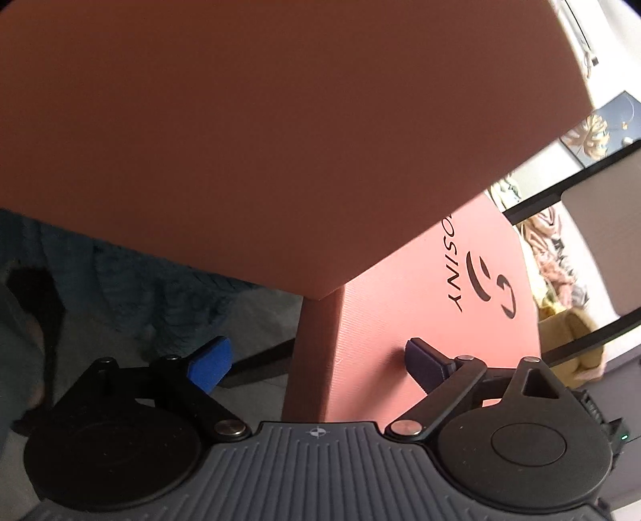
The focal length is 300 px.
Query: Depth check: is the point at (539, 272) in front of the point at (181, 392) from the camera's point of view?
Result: nope
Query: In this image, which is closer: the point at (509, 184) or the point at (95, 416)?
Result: the point at (95, 416)
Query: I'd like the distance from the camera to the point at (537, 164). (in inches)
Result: 70.1 in
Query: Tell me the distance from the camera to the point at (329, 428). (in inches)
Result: 2.4 in
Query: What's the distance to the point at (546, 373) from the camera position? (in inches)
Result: 3.0 in
